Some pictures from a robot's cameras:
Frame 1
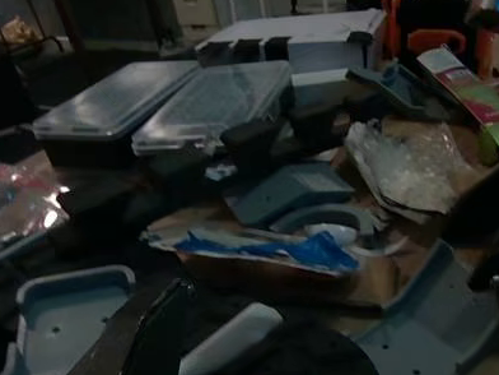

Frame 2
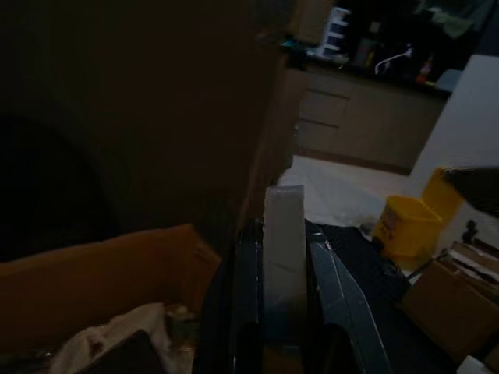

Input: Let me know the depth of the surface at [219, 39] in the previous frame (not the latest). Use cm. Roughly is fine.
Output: Roughly 56 cm from the viewpoint.
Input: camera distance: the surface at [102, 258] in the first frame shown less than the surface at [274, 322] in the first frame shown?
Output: Nope
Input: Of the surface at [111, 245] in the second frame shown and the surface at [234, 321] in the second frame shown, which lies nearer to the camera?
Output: The surface at [234, 321] in the second frame shown, by the look of it.
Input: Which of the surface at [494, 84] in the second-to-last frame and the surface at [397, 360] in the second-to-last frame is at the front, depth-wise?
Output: The surface at [397, 360] in the second-to-last frame is closer to the camera.
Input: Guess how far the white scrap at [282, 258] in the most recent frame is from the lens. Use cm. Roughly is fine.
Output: The camera is 8 cm from the white scrap at [282, 258] in the most recent frame.
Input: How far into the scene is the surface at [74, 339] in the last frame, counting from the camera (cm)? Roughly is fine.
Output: Roughly 44 cm.
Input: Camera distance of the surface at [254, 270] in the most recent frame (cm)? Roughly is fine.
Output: Depth: 8 cm.
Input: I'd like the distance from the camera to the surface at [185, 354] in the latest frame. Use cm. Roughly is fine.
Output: Estimated at 49 cm.
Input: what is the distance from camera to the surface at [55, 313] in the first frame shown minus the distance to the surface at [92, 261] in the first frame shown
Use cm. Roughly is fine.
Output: That's about -5 cm.
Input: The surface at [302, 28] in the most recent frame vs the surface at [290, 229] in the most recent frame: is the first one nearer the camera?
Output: Nope
